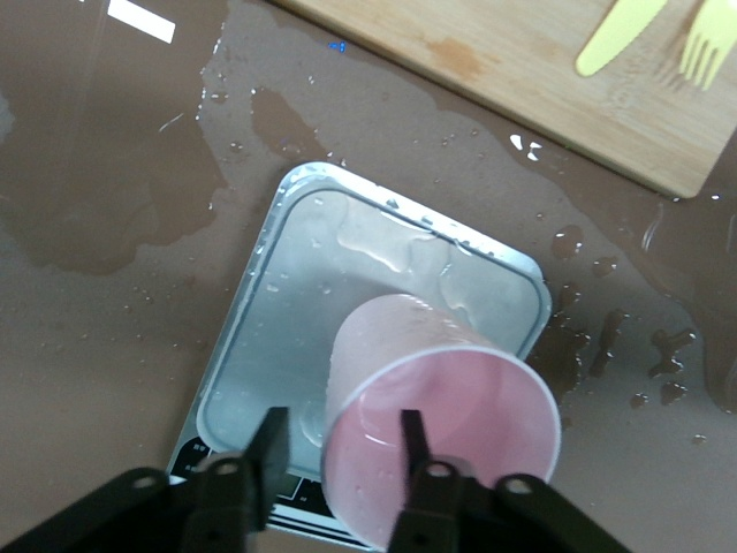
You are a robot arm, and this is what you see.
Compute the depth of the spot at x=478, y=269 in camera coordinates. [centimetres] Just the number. 21.1
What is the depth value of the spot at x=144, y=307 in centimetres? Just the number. 23.1
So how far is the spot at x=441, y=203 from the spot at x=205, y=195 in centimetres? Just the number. 12.0
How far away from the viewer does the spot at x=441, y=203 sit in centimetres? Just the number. 23.7
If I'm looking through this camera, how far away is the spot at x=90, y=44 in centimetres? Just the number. 19.5
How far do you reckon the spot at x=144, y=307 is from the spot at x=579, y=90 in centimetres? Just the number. 24.4
